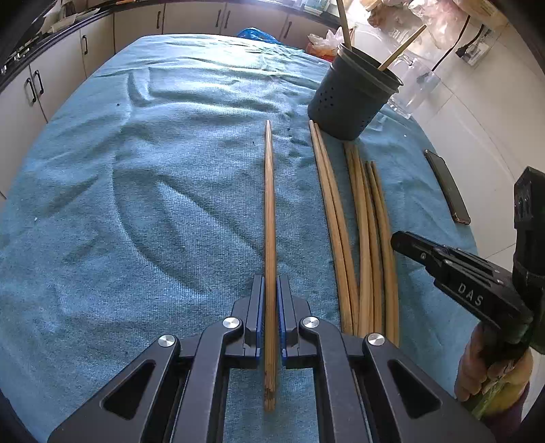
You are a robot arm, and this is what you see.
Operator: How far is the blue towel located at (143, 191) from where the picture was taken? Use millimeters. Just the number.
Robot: 131
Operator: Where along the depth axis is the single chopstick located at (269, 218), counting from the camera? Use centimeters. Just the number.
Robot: 14.9
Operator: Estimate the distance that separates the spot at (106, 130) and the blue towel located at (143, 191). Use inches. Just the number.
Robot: 3.7
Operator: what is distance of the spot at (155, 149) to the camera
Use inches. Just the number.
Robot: 5.8
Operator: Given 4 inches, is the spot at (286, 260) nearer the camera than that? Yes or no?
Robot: no
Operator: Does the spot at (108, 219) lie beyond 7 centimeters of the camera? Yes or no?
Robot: yes
